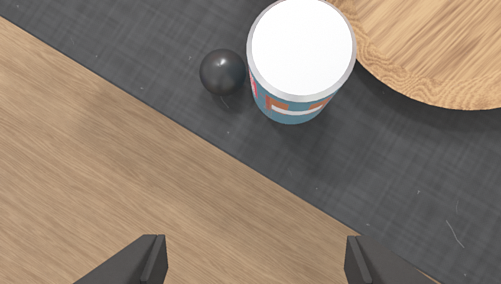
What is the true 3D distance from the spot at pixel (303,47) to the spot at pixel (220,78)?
about 9.4 centimetres
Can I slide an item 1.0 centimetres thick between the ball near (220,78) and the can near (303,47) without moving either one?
no
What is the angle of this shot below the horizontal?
about 84 deg
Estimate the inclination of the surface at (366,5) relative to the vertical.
about 90 deg
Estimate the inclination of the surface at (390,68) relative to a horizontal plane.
about 35 deg
